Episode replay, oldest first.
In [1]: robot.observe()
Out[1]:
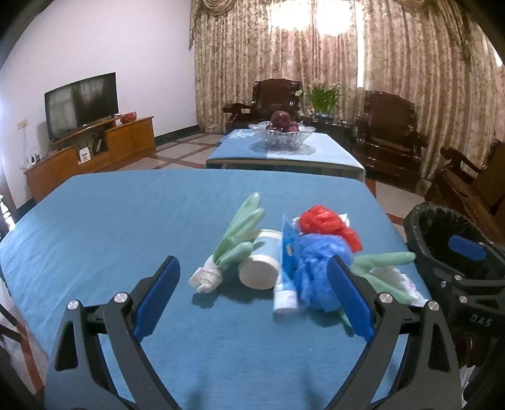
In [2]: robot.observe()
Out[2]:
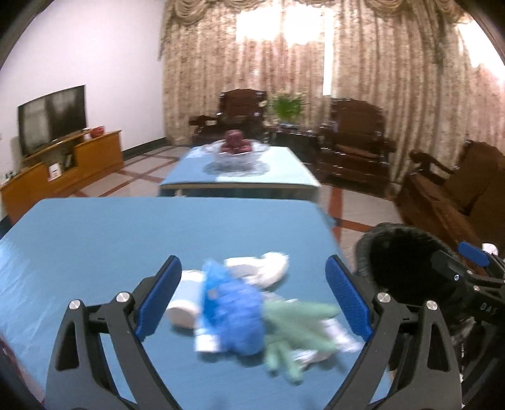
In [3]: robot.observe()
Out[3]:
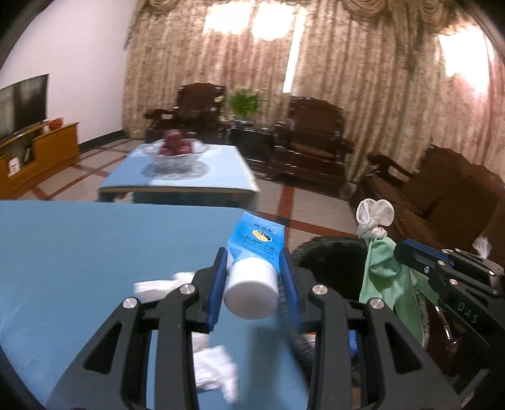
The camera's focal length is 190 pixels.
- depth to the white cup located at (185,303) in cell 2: 0.2 m.
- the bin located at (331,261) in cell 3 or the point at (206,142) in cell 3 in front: The bin located at (331,261) in cell 3.
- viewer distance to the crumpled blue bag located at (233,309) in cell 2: 0.2 m.
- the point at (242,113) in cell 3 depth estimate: 2.0 m.
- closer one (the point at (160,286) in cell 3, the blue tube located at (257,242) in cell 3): The blue tube located at (257,242) in cell 3.
